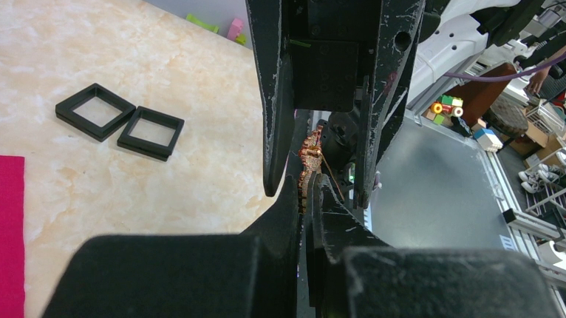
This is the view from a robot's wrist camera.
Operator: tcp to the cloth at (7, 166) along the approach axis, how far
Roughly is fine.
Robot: The approach depth from the fingertips to the cloth at (7, 166) is about 13 cm.
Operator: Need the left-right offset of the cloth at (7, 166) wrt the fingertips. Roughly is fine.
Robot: The left/right displacement of the cloth at (7, 166) relative to the tool tip is 35 cm to the left.
